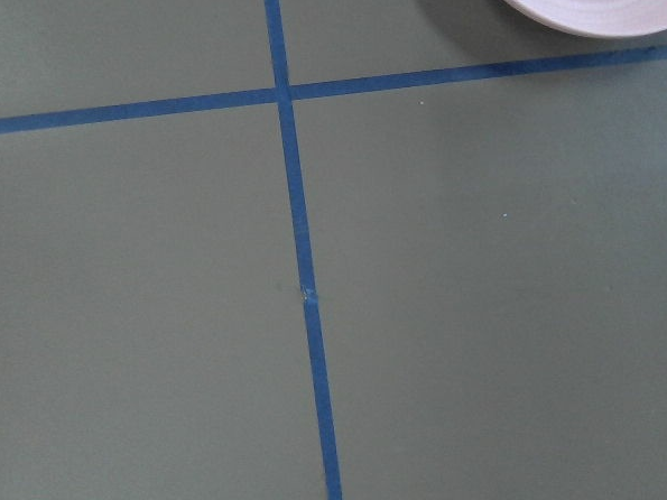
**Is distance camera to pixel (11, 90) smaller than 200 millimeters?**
No

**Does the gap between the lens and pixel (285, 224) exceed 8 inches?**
Yes

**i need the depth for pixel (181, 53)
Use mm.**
Around 347 millimeters

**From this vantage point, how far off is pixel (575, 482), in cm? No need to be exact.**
Around 36 centimeters

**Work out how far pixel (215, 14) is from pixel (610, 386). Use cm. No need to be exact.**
Around 37 centimeters

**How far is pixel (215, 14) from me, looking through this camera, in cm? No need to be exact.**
Around 35 centimeters

